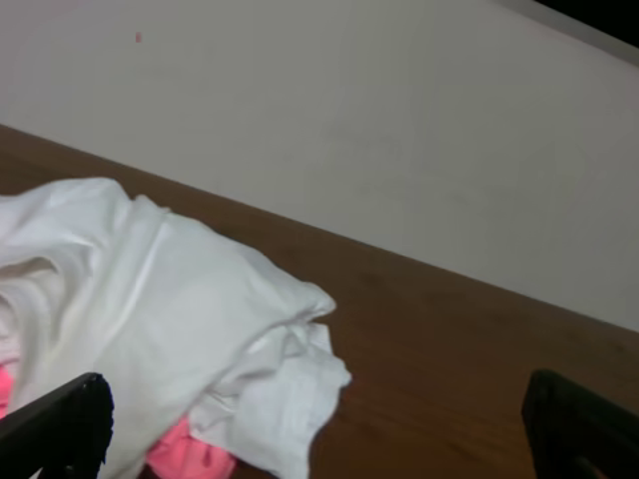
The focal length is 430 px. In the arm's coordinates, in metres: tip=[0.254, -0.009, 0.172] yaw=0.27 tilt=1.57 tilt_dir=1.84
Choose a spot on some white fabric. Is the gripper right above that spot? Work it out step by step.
White fabric: at (61, 278)
Going straight down, the gripper lands: below the picture
Offset right in the picture ~ -0.112 m
Offset up in the picture ~ 0.140 m
Picture right, in the arm's axes = (cos(yaw), sin(yaw)) = (cos(0.27), sin(0.27)) = (0.964, 0.267)
Picture up, in the arm's axes = (-sin(yaw), cos(yaw)) = (-0.267, 0.964)
Move = offset right * picture right + offset up * picture up = -0.112 * (0.964, 0.267) + 0.140 * (-0.267, 0.964) = (-0.145, 0.105) m
New position = tip + move = (0.254, -0.009) + (-0.145, 0.105) = (0.109, 0.096) m
Distance to move = sqrt((-0.145)**2 + 0.105**2) = 0.179 m
Lined up (within 0.02 m)? 0.179 >= 0.02, so no
